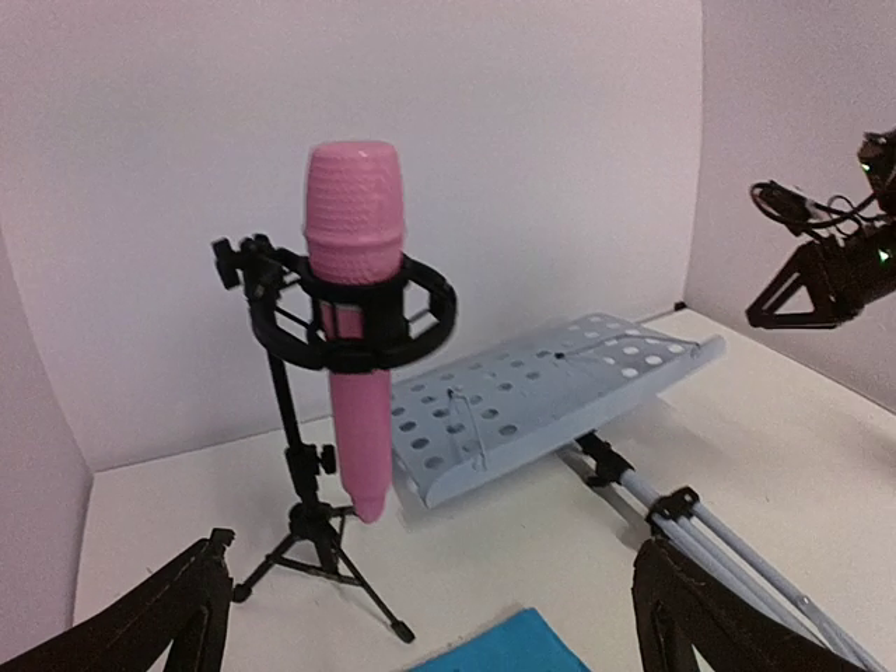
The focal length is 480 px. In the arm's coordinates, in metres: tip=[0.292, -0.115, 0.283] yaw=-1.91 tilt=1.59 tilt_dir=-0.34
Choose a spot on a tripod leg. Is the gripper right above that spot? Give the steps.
Tripod leg: at (247, 588)
Spot straight below the gripper: below the picture
Offset right in the picture ≈ -0.177 m
Offset up in the picture ≈ 0.167 m
Picture right, in the arm's axes = (cos(yaw), sin(yaw)) = (cos(-1.91), sin(-1.91)) = (-0.333, -0.943)
Picture up, in the arm's axes = (-sin(yaw), cos(yaw)) = (0.943, -0.333)
Move = offset right × picture right + offset up × picture up = -0.177 × (-0.333, -0.943) + 0.167 × (0.943, -0.333) = (0.216, 0.111) m
Goal = tip + move = (0.292, -0.115) + (0.216, 0.111) = (0.508, -0.004) m
Distance to move = √(0.216² + 0.111²) = 0.243 m
Lined up (within 0.02 m)? 0.243 ≥ 0.02, so no
